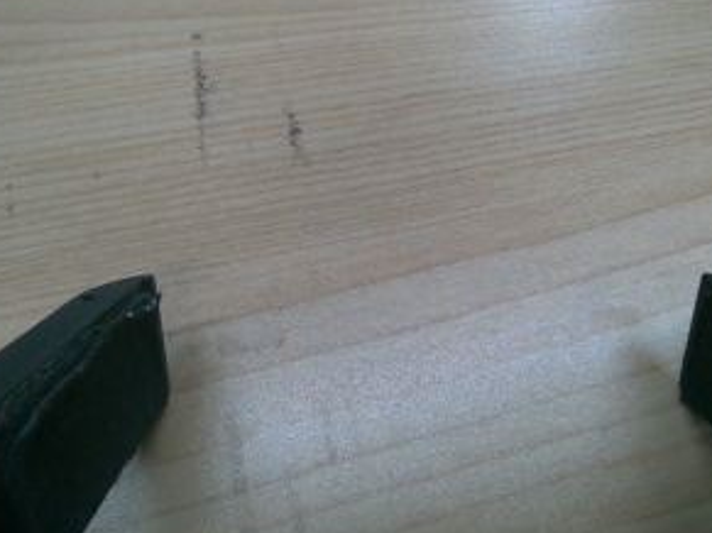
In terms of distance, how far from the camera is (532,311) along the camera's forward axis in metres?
0.102

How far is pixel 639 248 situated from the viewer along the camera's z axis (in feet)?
0.352

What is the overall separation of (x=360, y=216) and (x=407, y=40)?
54mm

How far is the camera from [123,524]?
3.41 inches

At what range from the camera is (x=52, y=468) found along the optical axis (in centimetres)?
6.1

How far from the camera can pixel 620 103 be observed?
12.4 centimetres

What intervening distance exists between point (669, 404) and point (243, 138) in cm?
10.3

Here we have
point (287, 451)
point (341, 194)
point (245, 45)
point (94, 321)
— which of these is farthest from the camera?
point (245, 45)

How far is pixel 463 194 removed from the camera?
0.114m

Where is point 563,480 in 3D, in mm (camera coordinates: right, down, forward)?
(35, 36, 88)

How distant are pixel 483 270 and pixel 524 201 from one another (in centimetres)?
1.9

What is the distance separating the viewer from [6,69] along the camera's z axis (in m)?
0.134

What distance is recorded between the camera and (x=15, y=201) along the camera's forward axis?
0.117 meters

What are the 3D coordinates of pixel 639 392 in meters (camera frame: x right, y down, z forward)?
(0.051, 0.023, 0.094)

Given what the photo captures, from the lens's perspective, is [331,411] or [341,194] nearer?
[331,411]

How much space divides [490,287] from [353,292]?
0.089 ft

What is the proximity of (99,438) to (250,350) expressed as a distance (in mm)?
34

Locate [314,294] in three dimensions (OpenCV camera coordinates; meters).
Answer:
(-0.008, 0.006, 0.105)

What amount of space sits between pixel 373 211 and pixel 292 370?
38mm

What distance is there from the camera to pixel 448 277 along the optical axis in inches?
4.17

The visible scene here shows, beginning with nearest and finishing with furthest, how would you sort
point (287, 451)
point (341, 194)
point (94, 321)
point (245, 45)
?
1. point (94, 321)
2. point (287, 451)
3. point (341, 194)
4. point (245, 45)

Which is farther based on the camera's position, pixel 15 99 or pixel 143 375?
pixel 15 99

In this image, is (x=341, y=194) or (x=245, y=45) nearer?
(x=341, y=194)
